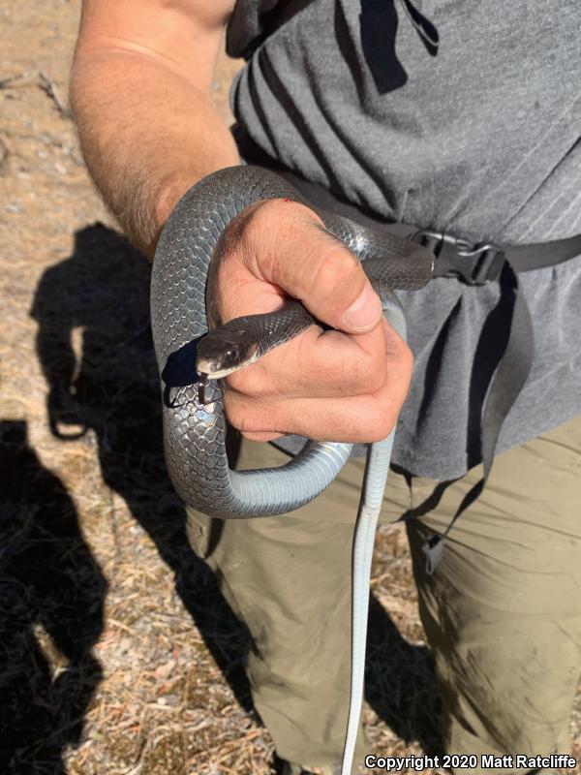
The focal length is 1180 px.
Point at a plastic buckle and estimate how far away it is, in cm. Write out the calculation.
Position in the image: (462, 257)
Edges: (412, 238), (500, 271)
Span in the image = √((500 − 412)² + (271 − 238)²) = 94 px
Physical span ≈ 6.4 cm
Depth = focal length × physical span ÷ span in the image = 1180 × 6.4 ÷ 94 = 80.3 cm
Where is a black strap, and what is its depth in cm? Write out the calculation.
Position in the image: (495, 401)
Edges: (431, 573), (512, 267)
Span in the image = √((512 − 431)² + (573 − 267)²) = 317 px
Physical span ≈ 21.6 cm
Depth = focal length × physical span ÷ span in the image = 1180 × 21.6 ÷ 317 = 80.4 cm
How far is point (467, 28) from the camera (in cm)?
75.2
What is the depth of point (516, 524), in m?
0.873
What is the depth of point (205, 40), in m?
0.907
